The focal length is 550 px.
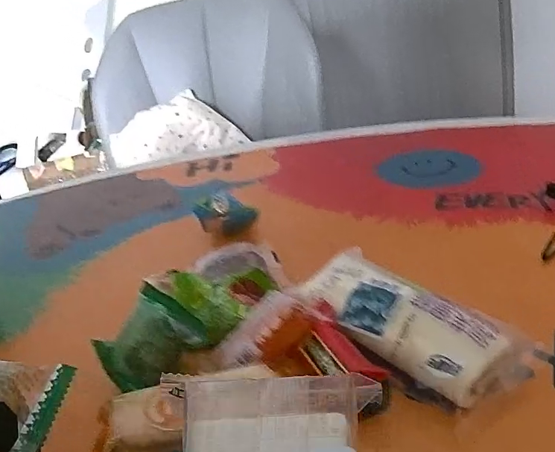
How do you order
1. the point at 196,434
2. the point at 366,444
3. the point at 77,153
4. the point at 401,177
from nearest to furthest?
1. the point at 196,434
2. the point at 366,444
3. the point at 401,177
4. the point at 77,153

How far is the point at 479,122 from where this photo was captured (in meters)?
0.586

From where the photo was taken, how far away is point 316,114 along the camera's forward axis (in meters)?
1.042

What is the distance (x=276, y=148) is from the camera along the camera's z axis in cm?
59.6

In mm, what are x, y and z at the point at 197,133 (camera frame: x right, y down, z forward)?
(-155, -183, 1076)

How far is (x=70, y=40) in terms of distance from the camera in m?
1.893

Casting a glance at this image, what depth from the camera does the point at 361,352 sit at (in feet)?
0.912

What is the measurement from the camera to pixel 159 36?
1.130 metres

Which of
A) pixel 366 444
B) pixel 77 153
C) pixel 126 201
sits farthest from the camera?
pixel 77 153

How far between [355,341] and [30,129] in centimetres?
187.7

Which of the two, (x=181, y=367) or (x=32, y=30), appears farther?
(x=32, y=30)

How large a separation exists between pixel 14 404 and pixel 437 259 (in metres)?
0.269

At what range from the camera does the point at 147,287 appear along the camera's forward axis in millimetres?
308

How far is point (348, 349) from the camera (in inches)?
10.09

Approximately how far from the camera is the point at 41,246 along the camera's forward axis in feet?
1.598

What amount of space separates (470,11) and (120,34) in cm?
129.7

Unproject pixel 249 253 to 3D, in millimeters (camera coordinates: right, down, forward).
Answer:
(-18, 17, 349)

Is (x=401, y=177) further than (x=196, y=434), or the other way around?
(x=401, y=177)

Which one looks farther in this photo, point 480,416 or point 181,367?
point 181,367

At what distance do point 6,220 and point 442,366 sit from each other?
51.7 centimetres

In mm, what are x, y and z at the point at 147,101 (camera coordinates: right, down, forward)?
(-270, -267, 1136)

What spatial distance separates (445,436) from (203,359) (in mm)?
130

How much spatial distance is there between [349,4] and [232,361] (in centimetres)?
185.0
